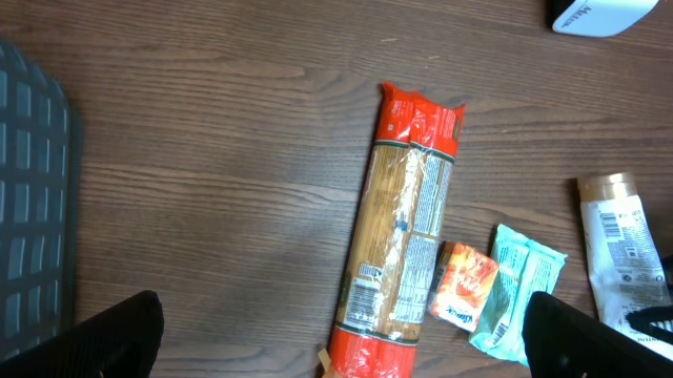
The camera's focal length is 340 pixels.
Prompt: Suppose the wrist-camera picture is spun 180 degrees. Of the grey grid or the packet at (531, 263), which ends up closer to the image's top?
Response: the packet

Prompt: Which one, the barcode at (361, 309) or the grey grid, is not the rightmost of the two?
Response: the grey grid

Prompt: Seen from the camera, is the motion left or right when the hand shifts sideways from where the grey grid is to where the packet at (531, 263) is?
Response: right

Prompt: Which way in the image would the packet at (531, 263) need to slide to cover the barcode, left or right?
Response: left

